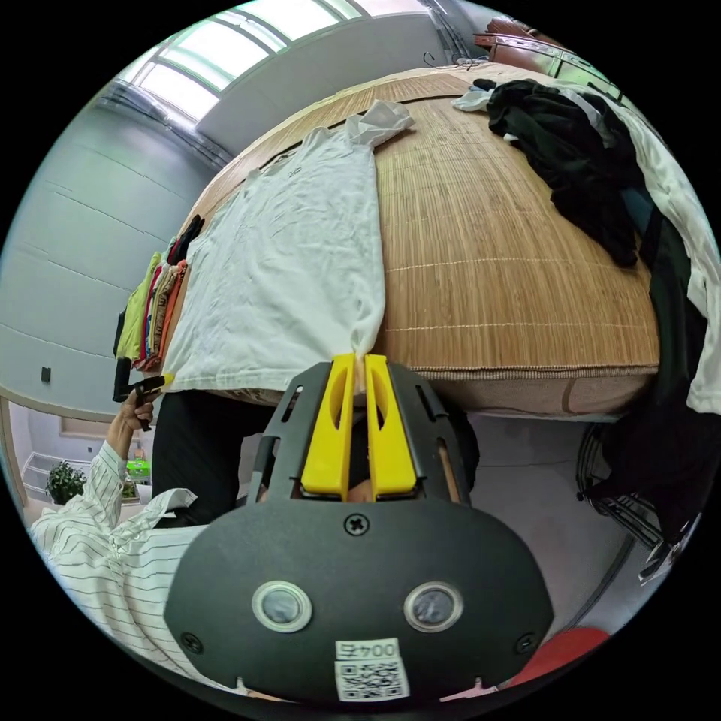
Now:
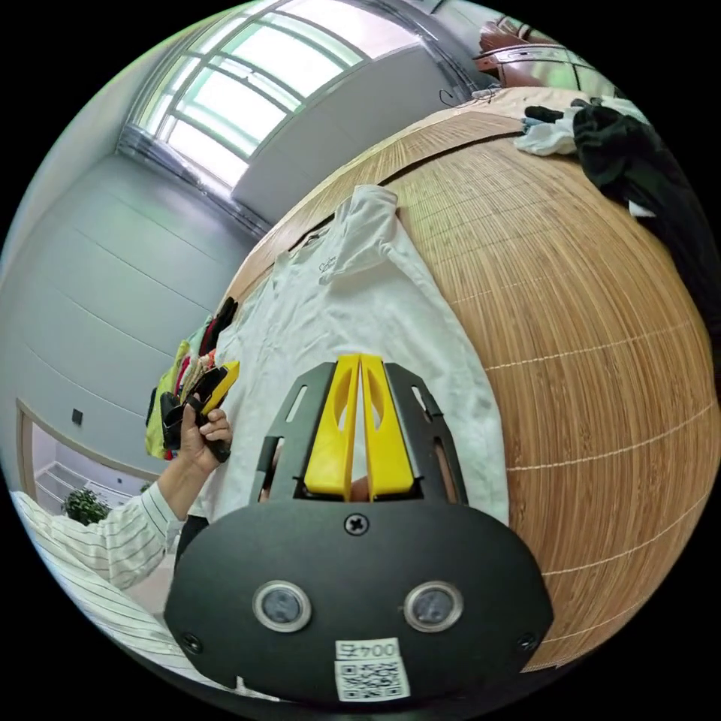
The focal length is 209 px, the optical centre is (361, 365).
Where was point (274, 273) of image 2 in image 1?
[245, 186]
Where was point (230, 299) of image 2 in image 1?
[196, 216]
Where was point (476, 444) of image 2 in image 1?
[366, 220]
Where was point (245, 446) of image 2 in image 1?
[223, 291]
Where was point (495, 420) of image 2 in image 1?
[376, 209]
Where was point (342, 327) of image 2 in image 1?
[302, 199]
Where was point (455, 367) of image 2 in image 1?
[361, 198]
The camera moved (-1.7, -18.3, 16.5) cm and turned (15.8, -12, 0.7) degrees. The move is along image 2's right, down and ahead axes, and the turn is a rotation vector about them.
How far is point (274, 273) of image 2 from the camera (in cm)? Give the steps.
In image 1: (245, 186)
Lens distortion: too large to triangulate
Depth ≈ 61.1 cm
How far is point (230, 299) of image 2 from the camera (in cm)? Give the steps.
In image 1: (196, 216)
Lens distortion: too large to triangulate
Depth ≈ 85.1 cm
